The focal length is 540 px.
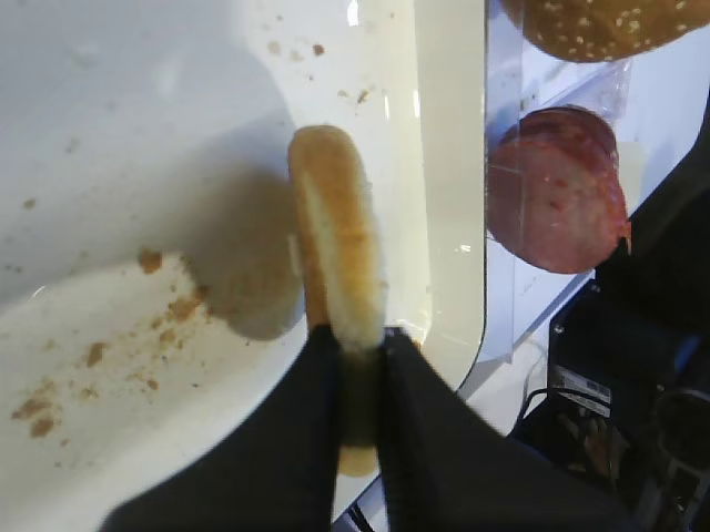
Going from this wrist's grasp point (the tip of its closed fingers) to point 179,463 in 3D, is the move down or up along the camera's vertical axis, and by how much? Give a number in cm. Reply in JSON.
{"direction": "down", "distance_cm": 4.4}

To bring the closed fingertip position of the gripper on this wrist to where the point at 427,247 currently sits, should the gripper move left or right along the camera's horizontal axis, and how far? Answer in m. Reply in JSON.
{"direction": "right", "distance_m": 0.031}

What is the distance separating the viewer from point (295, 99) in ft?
0.545

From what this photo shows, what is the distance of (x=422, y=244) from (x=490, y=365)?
27.7 centimetres

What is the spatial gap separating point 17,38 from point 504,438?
11.7 cm

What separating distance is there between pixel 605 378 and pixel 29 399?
0.452 m

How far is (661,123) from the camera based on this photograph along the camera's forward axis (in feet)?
1.483

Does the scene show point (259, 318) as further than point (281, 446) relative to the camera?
Yes

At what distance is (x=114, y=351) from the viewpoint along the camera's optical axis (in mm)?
147

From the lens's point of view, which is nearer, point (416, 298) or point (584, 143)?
point (584, 143)

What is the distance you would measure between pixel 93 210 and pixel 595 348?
44.7cm

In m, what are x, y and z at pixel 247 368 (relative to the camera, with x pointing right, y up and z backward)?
(-0.037, -0.044, -0.186)

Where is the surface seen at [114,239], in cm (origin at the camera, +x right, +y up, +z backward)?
(-6.1, 0.0, -13.8)

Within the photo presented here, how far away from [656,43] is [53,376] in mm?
212

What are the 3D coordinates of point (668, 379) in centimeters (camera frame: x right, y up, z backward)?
(24.6, -11.0, -43.2)

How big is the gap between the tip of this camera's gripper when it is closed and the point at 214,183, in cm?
6.9

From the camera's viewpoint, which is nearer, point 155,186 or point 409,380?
point 409,380

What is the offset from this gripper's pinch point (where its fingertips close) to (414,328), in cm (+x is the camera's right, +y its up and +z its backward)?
(2.7, -1.4, -13.9)

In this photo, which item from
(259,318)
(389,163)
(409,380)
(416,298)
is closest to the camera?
(409,380)

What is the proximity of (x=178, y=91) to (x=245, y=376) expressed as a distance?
97mm

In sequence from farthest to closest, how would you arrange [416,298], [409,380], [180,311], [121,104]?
[416,298], [180,311], [121,104], [409,380]

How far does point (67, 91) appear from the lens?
12.0 cm

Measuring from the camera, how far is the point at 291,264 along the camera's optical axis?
186 millimetres

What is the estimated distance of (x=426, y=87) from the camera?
206 millimetres

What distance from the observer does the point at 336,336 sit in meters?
0.107

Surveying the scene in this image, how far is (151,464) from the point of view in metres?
0.168

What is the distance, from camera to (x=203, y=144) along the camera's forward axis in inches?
5.84
